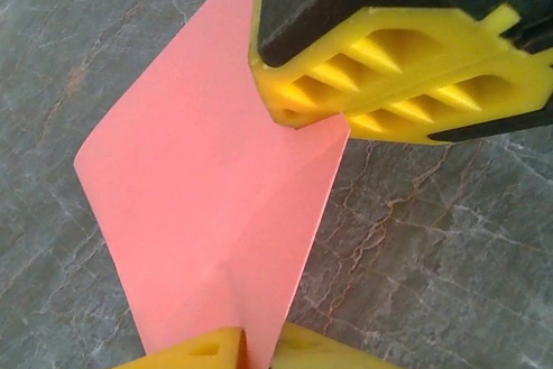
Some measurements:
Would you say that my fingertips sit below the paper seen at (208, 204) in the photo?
yes
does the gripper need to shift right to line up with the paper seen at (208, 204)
no
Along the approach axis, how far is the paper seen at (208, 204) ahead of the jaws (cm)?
6.2 centimeters
